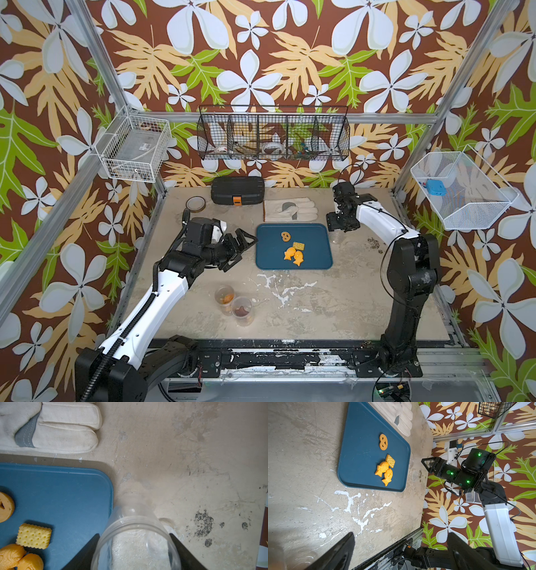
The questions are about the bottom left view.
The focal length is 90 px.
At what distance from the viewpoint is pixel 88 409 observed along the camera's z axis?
0.480 feet

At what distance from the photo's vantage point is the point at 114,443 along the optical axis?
6.68 inches

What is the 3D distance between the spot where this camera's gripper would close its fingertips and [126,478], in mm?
103

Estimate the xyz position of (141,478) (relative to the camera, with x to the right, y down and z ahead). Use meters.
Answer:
(0.016, -0.013, 0.180)

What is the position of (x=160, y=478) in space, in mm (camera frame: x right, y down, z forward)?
(54, -13, 185)

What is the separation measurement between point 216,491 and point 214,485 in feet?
0.045

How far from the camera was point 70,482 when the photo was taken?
0.530 feet

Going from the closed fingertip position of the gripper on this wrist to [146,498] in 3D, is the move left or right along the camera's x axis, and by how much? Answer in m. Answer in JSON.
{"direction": "right", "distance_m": 0.025}

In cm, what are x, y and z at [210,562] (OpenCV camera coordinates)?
(17.7, 16.4, 21.4)

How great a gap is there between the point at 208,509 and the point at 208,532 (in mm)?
49

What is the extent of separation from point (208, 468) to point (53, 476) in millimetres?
293

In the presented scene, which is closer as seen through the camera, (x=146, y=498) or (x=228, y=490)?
(x=146, y=498)

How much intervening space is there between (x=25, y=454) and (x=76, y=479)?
8.5cm

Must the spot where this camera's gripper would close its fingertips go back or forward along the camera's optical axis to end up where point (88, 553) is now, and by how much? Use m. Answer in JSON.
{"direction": "back", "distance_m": 0.025}

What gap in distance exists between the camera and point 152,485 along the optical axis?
184 mm

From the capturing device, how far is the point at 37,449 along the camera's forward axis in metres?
0.146

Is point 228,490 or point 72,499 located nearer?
point 72,499

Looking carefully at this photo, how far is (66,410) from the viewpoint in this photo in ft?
0.475

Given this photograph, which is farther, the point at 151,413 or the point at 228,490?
the point at 228,490

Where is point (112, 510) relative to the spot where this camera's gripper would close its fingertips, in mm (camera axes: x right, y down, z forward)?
(-38, -8, 78)

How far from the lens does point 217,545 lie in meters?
0.213

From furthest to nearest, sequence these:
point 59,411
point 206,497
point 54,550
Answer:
point 206,497 → point 54,550 → point 59,411

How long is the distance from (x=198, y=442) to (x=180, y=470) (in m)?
0.064

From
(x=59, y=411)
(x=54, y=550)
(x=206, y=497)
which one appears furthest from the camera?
(x=206, y=497)

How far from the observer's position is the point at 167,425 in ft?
0.592

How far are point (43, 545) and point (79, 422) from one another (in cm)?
19.5

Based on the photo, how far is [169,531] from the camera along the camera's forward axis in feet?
0.635
